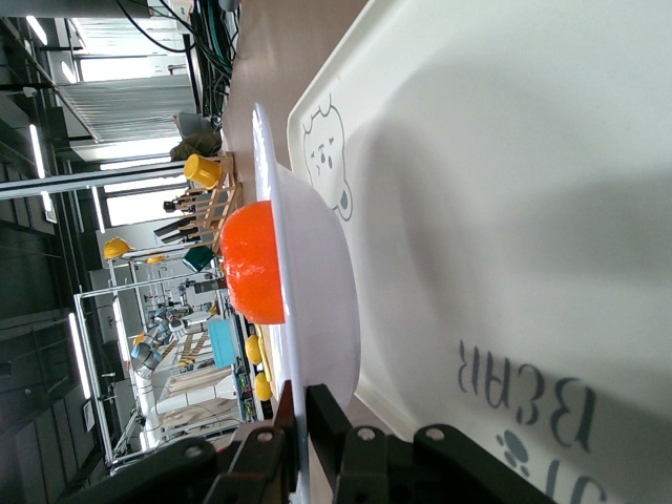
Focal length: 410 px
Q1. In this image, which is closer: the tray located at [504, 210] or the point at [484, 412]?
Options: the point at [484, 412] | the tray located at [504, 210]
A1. the tray located at [504, 210]

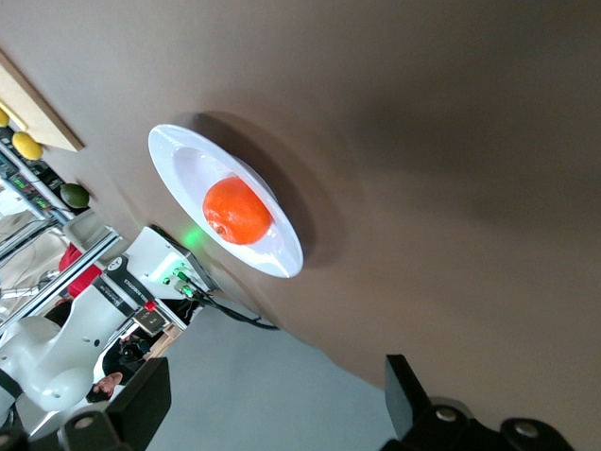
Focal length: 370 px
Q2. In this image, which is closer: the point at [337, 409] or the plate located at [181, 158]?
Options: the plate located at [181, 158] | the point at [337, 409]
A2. the plate located at [181, 158]

